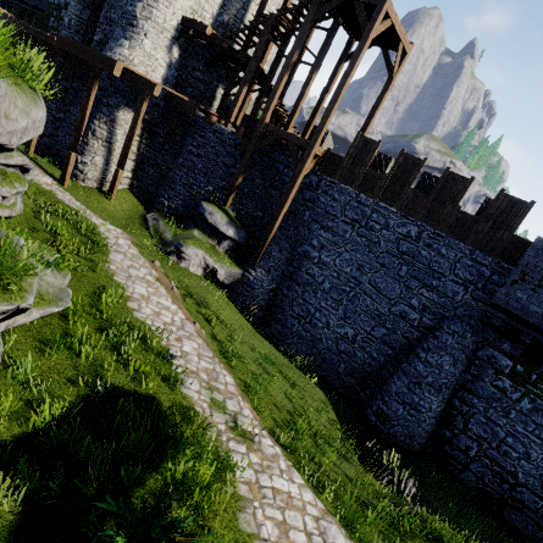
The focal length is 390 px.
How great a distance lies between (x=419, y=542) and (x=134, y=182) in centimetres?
1969

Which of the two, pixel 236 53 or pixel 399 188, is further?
pixel 236 53

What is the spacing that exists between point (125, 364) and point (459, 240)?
12.8m

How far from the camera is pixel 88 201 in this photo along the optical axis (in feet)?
59.2

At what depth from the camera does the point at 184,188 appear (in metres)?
20.0

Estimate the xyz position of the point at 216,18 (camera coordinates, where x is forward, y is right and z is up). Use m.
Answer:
(21.78, -3.11, 13.91)

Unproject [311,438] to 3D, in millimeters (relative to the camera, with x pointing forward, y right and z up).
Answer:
(10692, 1073, -4600)

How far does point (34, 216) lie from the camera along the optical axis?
40.4 ft

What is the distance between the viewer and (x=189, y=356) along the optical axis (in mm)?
9378

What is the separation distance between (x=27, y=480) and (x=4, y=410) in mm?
1322

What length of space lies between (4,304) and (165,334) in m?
4.83

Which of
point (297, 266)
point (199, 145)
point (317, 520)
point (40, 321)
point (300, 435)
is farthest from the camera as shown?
point (199, 145)

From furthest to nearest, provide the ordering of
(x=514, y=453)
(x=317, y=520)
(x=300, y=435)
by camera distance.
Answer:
1. (x=514, y=453)
2. (x=300, y=435)
3. (x=317, y=520)

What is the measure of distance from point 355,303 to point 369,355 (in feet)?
7.53

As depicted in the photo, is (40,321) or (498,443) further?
(498,443)

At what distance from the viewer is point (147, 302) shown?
10806 millimetres

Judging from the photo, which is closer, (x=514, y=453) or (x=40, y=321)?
(x=40, y=321)

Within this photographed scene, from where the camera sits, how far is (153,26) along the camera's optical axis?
62.2ft

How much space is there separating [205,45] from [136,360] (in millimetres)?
19963

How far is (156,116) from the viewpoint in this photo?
20742 mm

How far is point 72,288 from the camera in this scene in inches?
377

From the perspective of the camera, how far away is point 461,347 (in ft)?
48.0

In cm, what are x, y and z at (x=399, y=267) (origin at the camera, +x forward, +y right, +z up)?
(1629, 515, 13)
